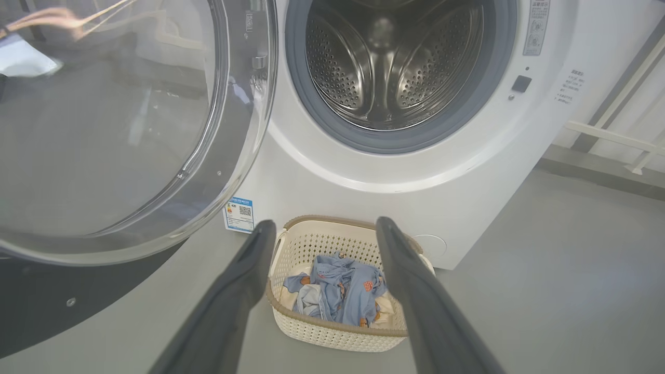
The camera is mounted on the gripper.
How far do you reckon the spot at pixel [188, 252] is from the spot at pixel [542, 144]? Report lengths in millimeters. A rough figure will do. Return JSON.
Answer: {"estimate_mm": 698}
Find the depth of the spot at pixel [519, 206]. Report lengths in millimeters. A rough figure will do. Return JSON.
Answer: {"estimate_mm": 921}
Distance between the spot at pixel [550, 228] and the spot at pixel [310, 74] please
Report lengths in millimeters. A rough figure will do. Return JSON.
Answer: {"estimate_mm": 950}
